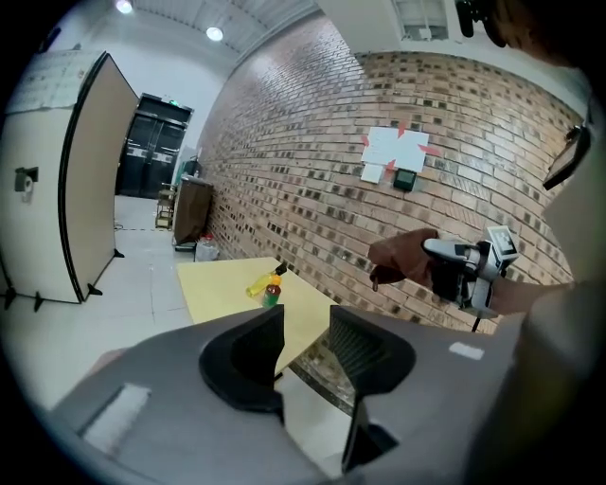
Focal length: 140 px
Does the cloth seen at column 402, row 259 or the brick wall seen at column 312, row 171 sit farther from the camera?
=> The brick wall.
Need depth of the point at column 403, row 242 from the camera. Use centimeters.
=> 21.9 centimeters.
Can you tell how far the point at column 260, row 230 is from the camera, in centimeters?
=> 111.7 centimeters.
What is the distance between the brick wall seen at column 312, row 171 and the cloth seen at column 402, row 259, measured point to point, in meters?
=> 0.764 meters.
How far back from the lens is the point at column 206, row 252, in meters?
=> 1.466 meters.
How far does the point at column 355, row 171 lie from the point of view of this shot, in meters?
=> 0.667 meters.
